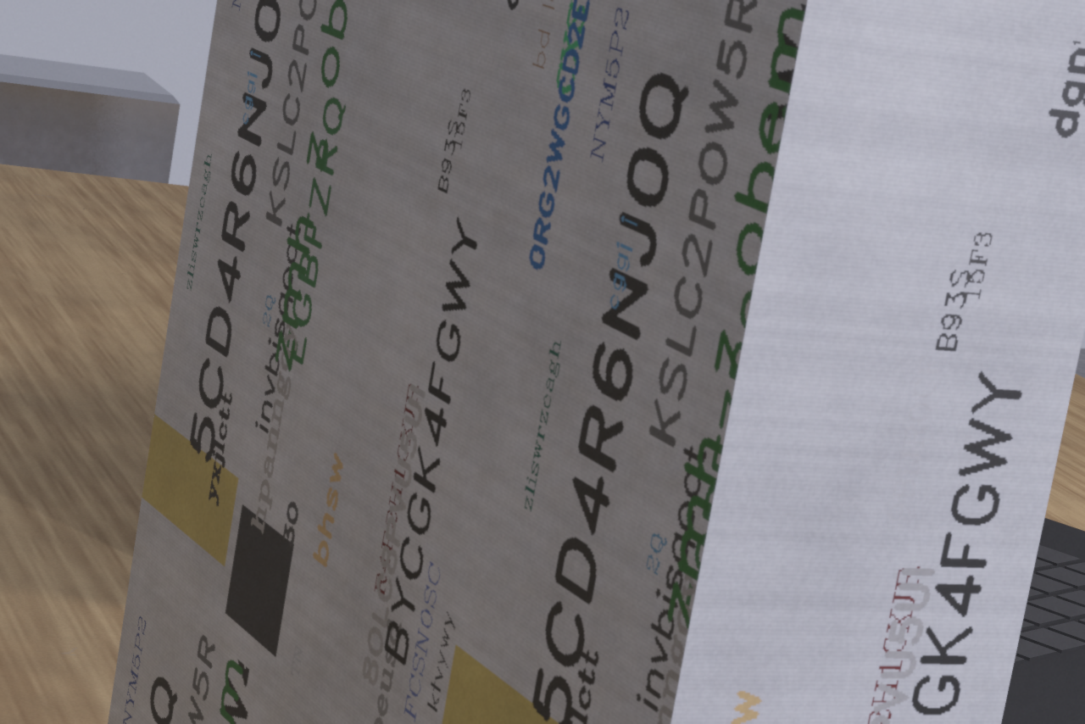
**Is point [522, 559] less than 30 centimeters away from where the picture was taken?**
No

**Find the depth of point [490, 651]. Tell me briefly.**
It's about 46.6 centimeters away.

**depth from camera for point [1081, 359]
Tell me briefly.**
Its depth is about 538.3 centimeters.

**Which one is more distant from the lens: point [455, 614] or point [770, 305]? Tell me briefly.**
Point [455, 614] lies farther out.

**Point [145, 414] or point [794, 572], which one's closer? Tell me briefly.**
point [794, 572]

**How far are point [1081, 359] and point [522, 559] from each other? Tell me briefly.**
It's about 501.4 centimeters.

